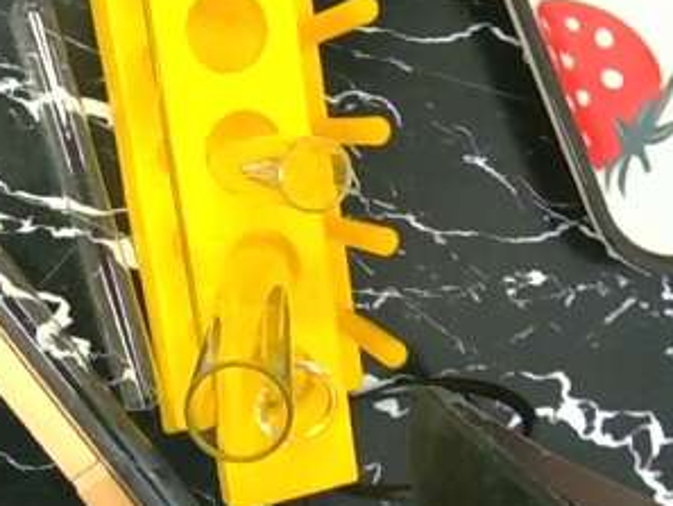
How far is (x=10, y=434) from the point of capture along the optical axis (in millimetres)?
306

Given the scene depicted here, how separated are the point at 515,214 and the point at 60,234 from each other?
0.18m

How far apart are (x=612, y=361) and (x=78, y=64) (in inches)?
10.09

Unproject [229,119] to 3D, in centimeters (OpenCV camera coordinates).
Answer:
(-2.8, -3.5, 23.2)

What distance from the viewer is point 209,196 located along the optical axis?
0.762 ft

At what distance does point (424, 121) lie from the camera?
0.35 m

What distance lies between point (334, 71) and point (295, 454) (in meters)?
0.15

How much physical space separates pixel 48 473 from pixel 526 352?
201mm

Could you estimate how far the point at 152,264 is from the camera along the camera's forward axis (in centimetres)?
29.5

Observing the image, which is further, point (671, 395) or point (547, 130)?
point (671, 395)

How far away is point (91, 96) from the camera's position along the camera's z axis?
1.001 ft

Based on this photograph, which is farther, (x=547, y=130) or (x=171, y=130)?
(x=547, y=130)

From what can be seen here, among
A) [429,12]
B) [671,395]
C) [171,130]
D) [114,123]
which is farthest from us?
[671,395]

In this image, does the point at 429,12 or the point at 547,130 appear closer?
the point at 429,12

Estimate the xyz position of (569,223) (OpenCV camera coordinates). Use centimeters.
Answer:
(9.4, -1.2, 38.6)

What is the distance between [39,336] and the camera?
12.04 inches

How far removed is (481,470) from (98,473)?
0.748 ft

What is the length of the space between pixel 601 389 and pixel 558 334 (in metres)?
0.03

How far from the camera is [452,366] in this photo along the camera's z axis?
0.37 metres

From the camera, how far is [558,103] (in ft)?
1.17

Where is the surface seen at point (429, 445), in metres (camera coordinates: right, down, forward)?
(0.014, 0.029, 0.138)

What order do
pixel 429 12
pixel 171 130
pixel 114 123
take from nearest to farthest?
pixel 171 130
pixel 114 123
pixel 429 12

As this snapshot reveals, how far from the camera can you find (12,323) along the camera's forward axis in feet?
0.98
